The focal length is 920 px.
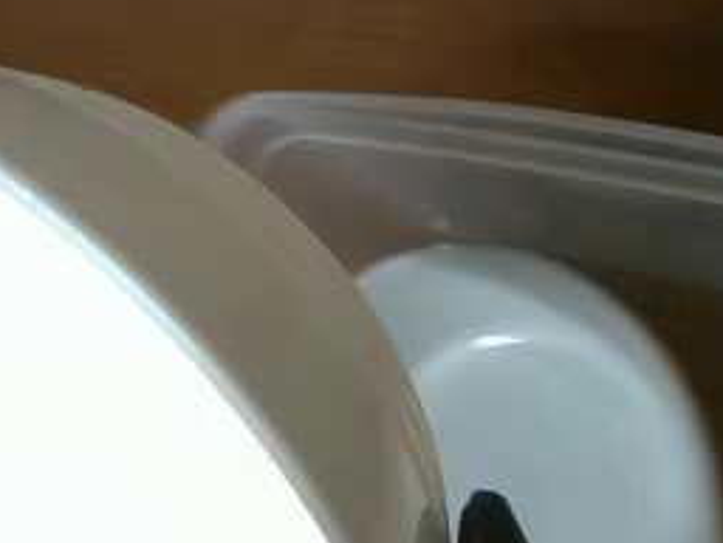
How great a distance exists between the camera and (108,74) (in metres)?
0.399

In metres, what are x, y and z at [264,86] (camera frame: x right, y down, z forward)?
(-0.036, -0.070, 0.349)

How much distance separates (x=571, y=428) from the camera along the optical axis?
0.213 m

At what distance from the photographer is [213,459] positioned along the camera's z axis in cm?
11.6

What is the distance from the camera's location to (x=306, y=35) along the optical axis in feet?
1.124

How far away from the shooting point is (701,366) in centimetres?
24.1

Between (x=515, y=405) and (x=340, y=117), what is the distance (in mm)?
80

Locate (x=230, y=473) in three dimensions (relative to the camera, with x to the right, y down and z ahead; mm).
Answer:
(-16, 25, 115)

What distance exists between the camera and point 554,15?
28.7cm

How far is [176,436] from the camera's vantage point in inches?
4.59

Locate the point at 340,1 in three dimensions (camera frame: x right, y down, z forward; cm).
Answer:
(-0.7, -10.0, 33.6)

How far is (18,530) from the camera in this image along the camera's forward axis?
12.6 centimetres

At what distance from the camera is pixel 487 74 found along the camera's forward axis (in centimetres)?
29.6
